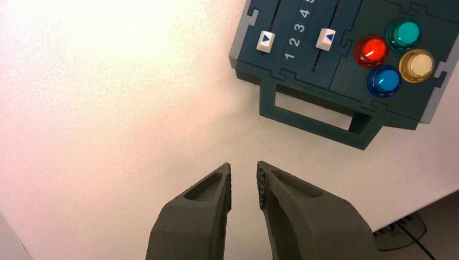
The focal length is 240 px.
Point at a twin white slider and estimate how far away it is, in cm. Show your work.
Location: (265, 41)
Edges: (262, 51), (268, 32)
Apparent span = √((268 − 262)² + (51 − 32)²) = 20 px
Real span ≈ 1.9 cm
Distance = focal length × real span ÷ apparent span = 240 × 1.9 ÷ 20 = 22.8 cm
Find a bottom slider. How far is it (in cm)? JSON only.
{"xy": [326, 39], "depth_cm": 22.5}
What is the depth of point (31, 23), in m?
0.347
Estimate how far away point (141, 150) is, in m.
0.357
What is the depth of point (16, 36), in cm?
35.1
